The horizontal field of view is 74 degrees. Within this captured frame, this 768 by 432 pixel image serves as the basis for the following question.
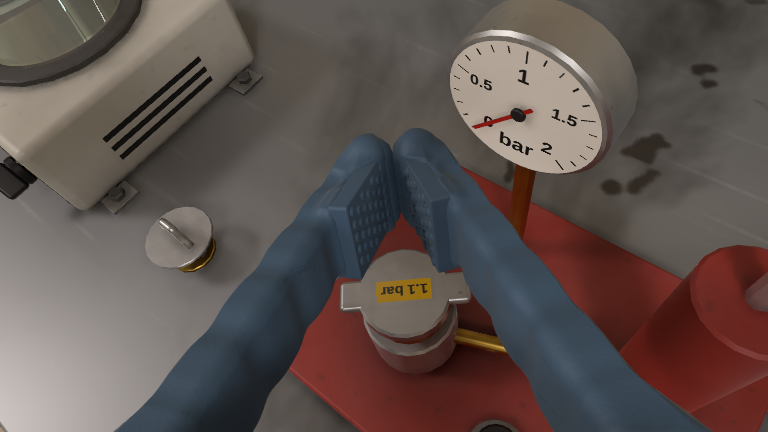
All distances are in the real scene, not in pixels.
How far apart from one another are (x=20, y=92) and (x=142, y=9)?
0.396ft

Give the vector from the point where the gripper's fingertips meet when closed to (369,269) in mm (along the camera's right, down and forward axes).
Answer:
(-13, 45, 113)

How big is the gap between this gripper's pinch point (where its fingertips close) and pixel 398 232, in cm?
20.7

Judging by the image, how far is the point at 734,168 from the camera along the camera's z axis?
1.263 feet

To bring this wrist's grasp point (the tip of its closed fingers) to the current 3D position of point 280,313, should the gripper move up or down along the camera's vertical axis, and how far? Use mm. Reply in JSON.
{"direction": "down", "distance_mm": 37}

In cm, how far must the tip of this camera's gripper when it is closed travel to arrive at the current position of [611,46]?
9.7

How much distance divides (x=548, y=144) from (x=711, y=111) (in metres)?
0.270

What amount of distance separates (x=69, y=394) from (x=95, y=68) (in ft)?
0.832

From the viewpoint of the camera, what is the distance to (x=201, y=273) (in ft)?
1.329

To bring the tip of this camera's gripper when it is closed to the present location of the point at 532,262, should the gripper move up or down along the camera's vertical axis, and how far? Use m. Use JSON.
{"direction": "down", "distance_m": 0.025}

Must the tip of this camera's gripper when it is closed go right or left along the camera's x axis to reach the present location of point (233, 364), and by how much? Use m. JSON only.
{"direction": "left", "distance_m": 0.034}

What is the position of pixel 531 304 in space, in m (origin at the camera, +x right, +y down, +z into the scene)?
(0.029, 0.017, 0.100)

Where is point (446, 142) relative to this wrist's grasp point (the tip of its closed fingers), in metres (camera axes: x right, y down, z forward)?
(0.049, -0.047, 0.260)

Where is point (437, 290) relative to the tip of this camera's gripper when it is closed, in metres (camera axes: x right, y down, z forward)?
(0.024, 0.055, 0.100)

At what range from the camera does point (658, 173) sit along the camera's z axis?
392 mm

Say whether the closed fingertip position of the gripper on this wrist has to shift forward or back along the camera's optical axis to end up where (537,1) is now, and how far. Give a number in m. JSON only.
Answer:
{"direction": "forward", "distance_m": 0.026}

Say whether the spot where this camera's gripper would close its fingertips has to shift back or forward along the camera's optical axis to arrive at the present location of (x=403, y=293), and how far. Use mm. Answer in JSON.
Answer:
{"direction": "forward", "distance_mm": 102}

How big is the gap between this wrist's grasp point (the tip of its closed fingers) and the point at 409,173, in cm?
2.3

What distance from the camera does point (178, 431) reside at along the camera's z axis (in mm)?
87

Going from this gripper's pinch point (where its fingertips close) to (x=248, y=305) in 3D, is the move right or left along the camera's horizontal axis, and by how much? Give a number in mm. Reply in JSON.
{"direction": "left", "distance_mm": 34}
